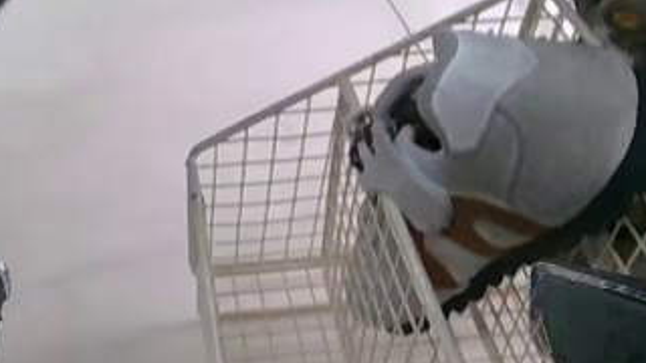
> Determine whether the shoe at (509, 146) is narrower than 100 mm.
yes
